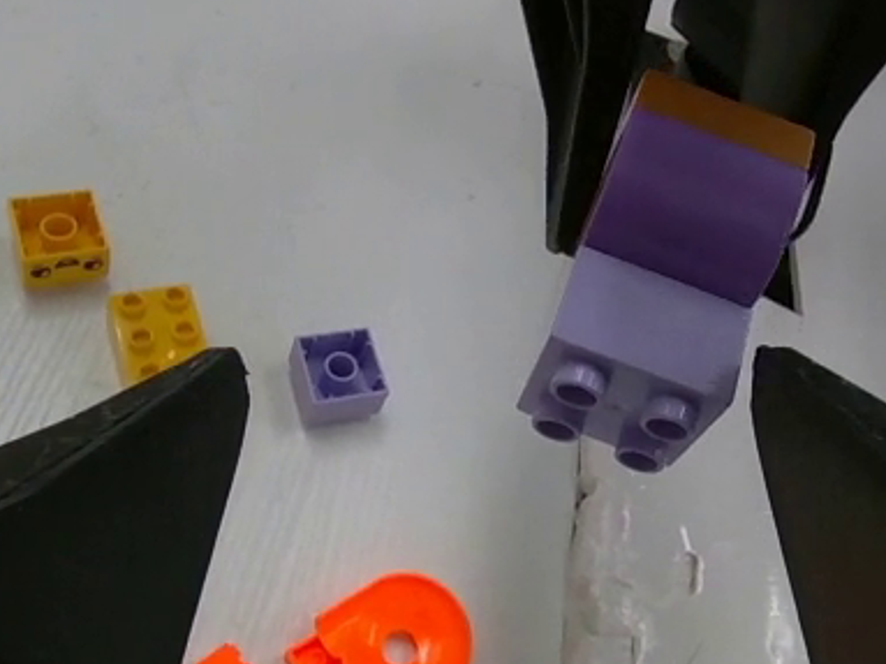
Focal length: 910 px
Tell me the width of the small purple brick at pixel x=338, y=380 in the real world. 1.4 in
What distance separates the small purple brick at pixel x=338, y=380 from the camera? 14.4 in
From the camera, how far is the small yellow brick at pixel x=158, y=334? 13.8 in
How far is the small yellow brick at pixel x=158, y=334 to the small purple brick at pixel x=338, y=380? 2.8 in
